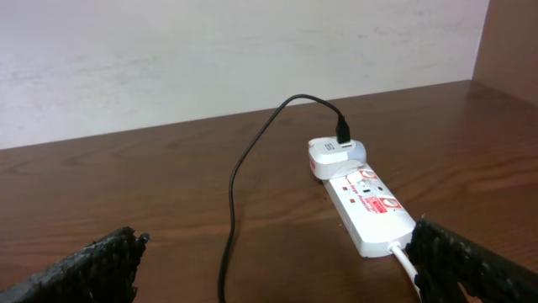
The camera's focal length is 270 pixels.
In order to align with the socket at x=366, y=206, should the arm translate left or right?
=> I'm going with right.
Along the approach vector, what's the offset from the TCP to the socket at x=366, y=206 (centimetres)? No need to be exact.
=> Estimated 17cm.
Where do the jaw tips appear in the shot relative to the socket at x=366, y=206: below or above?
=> The jaw tips appear below the socket at x=366, y=206 in the shot.
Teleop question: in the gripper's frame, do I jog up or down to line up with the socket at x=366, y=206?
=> Move down.
